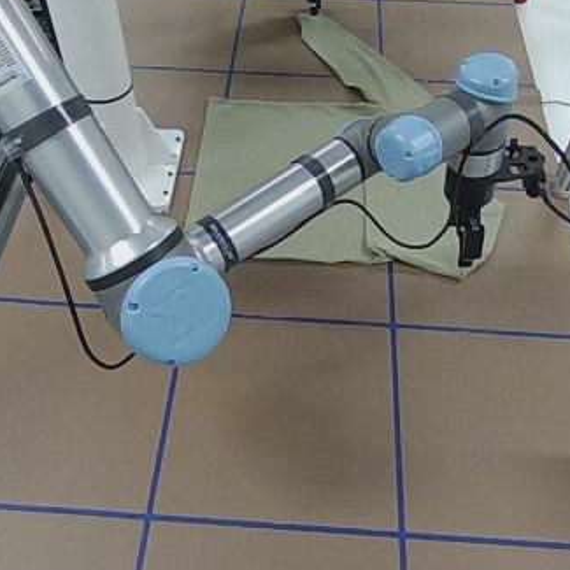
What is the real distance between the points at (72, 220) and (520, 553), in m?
0.812
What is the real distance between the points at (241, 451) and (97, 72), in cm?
75.7
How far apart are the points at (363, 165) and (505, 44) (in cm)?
119.8
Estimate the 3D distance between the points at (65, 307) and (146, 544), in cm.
50.4
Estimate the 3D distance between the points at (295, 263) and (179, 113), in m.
0.576
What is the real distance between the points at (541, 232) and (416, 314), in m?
0.371
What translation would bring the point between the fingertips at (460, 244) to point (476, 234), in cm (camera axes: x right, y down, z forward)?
-1.0, 0.1, -11.6
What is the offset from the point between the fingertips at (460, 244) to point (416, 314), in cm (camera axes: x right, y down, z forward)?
-2.9, 10.9, 19.4
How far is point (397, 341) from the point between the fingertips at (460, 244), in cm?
23.7
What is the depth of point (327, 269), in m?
1.321
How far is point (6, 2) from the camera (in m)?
0.570
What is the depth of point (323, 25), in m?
1.849
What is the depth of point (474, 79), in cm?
79.1
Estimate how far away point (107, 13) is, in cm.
115.8
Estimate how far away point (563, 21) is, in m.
2.060
